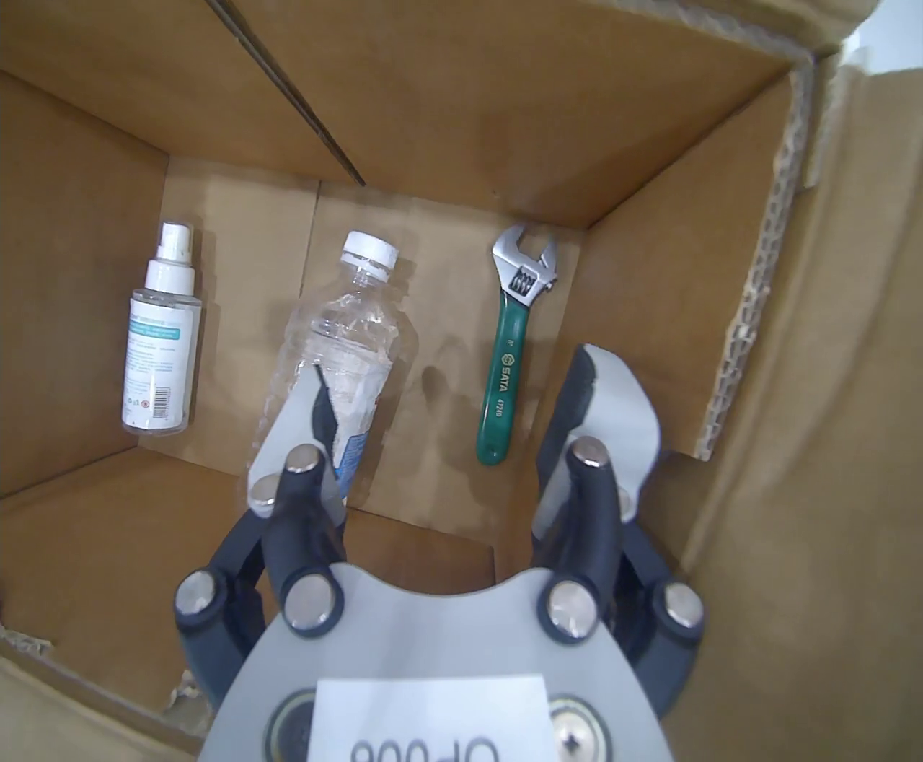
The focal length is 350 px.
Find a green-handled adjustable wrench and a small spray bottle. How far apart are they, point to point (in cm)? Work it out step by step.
Green-handled adjustable wrench: pixel (523, 278), depth: about 21.1 cm
Small spray bottle: pixel (164, 308), depth: about 21.4 cm
Offset across the image: about 22.7 cm
Depth offset = 21.4 - 21.1 = 0.3 cm
Straight-line distance = sqrt(offset across the image^2 + depth offset^2) = sqrt(22.7^2 + 0.3^2) = 22.7 cm
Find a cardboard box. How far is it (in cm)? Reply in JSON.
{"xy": [655, 136], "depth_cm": 11.0}
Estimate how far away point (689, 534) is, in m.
0.08
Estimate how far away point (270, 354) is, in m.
0.24
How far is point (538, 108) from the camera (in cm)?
11.2
